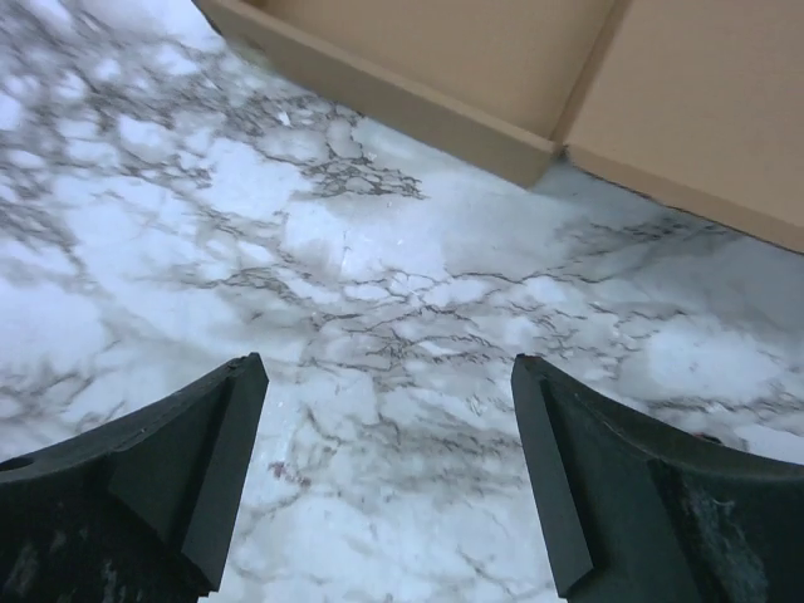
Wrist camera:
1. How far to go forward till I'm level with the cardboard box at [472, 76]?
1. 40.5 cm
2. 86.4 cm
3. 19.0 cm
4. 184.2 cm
3. 19.0 cm
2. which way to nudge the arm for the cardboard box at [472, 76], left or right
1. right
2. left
1. right
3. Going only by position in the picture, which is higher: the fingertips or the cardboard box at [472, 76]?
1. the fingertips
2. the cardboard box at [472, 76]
2. the cardboard box at [472, 76]
